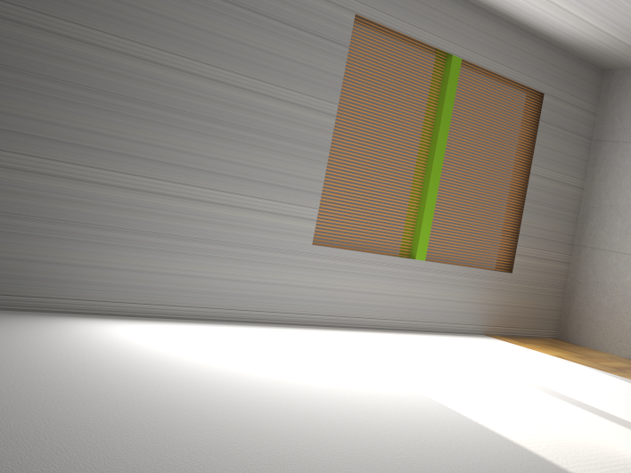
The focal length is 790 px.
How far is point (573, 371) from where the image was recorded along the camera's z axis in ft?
22.0

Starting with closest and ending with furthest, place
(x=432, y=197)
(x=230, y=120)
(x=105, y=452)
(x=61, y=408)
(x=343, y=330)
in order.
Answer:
(x=105, y=452) → (x=61, y=408) → (x=230, y=120) → (x=343, y=330) → (x=432, y=197)

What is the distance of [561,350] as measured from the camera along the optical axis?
800 cm

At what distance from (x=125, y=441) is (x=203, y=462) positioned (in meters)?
0.31

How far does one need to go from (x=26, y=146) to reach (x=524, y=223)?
5276mm

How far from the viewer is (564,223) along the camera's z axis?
877 centimetres

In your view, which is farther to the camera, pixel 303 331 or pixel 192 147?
pixel 303 331

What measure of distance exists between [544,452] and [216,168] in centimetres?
303

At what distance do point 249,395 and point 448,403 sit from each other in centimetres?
130

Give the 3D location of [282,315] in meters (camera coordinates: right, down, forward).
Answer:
(-0.26, 0.63, 6.35)

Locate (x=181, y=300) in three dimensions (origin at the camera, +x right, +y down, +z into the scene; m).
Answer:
(-0.96, 0.46, 5.73)

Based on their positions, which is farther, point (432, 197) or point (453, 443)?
point (432, 197)

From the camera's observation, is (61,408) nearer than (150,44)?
Yes

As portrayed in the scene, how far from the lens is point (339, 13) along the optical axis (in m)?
6.26

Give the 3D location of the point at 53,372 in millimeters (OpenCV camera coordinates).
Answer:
(-1209, 627, 3734)

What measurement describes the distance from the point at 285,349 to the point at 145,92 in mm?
1970

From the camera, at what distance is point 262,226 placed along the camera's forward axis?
6091mm

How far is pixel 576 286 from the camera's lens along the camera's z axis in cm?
888

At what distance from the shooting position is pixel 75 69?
4964 millimetres

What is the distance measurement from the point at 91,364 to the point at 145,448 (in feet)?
3.86

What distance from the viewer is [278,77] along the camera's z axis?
5.97 meters

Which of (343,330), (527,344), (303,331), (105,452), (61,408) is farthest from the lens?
(527,344)

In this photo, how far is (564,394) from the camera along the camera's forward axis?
5.59 meters
